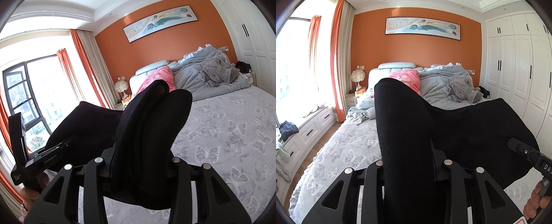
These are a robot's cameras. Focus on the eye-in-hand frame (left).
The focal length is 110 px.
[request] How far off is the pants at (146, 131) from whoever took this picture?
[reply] About 0.080 meters from the camera.
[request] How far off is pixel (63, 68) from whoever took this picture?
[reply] About 1.867 meters from the camera.
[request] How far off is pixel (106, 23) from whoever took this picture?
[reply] About 1.687 meters from the camera.
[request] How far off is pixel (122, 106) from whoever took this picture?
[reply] About 2.083 meters from the camera.
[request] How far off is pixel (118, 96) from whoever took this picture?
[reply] About 2.473 meters from the camera.
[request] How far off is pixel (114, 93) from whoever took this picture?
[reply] About 2.383 meters from the camera.
